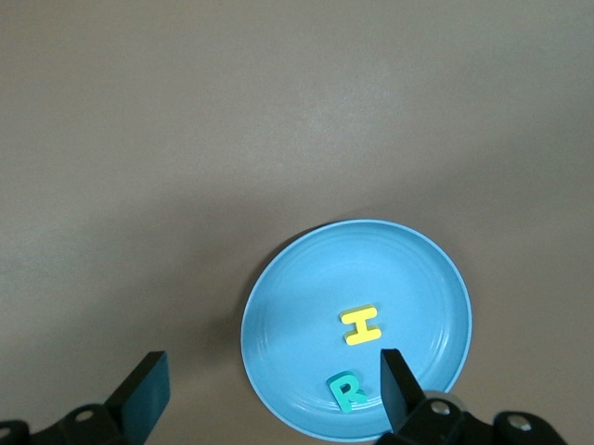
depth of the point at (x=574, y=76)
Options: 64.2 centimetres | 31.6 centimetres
31.6 centimetres
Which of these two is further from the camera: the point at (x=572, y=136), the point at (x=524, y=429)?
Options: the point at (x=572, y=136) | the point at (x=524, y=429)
the point at (x=572, y=136)
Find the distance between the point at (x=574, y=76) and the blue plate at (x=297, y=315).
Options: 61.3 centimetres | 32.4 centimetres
32.4 centimetres
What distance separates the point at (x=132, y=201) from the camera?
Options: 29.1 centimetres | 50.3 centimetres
29.1 centimetres
